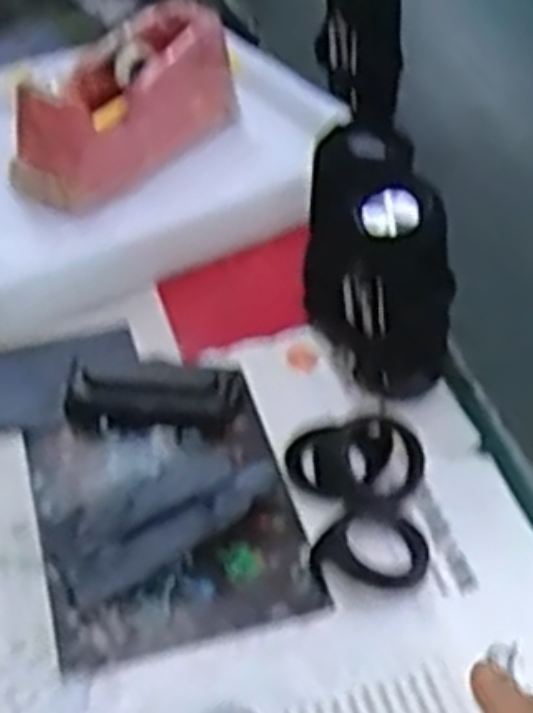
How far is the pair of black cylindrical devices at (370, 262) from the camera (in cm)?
70.3
